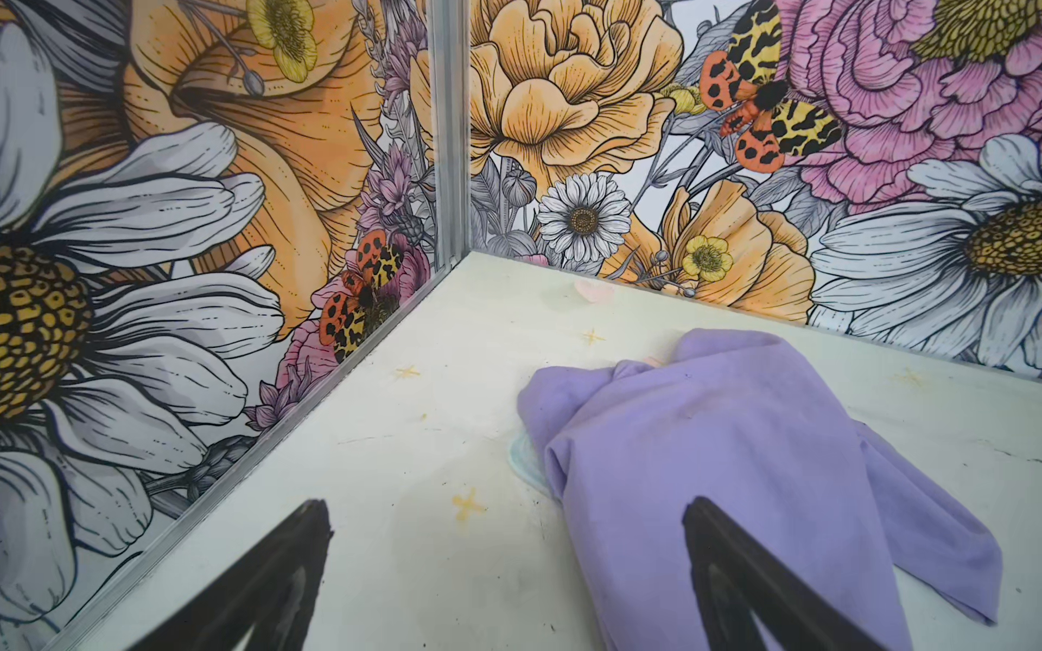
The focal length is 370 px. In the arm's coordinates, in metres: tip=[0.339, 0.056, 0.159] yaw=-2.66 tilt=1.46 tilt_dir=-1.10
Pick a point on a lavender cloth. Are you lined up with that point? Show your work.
Lavender cloth: at (729, 426)
Going straight down, the gripper lands: below the picture
Offset right in the picture ≈ 0.150 m
Offset up in the picture ≈ 0.107 m
Picture right, in the arm's axes = (cos(yaw), sin(yaw)) = (cos(-2.66), sin(-2.66)) = (-0.886, -0.463)
Picture up, in the arm's axes = (-sin(yaw), cos(yaw)) = (0.463, -0.886)
Move = offset right · picture right + offset up · picture up = 0.150 · (-0.886, -0.463) + 0.107 · (0.463, -0.886) = (-0.083, -0.164) m
New position = tip + move = (0.339, 0.056) + (-0.083, -0.164) = (0.256, -0.108) m
Distance to move = √((-0.083)² + (-0.164)²) = 0.184 m
Lined up (within 0.02 m)? 0.184 ≥ 0.02, so no
